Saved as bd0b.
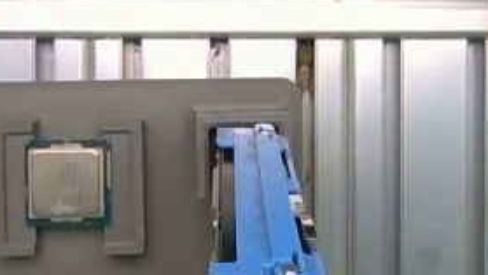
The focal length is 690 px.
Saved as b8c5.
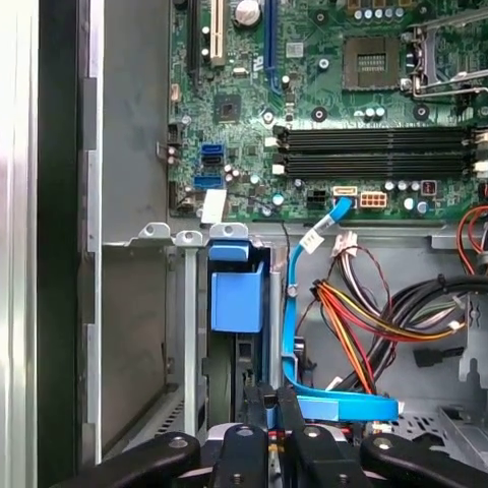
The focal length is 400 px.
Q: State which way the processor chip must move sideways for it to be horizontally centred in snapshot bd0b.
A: Right
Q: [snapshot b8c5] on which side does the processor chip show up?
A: Right
